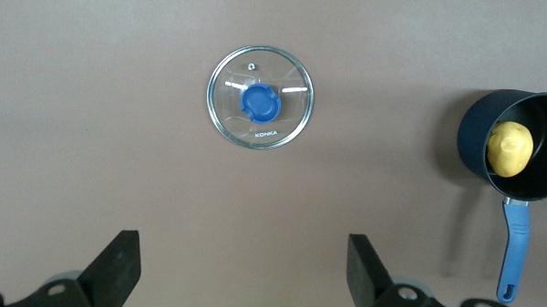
### How far left/right, up/down and in/out from the fingertips is the blue knob at pixel column 260, row 102? Reply in plain English.
Roughly 0.001 metres to the right, 0.057 metres up and 0.356 metres forward.

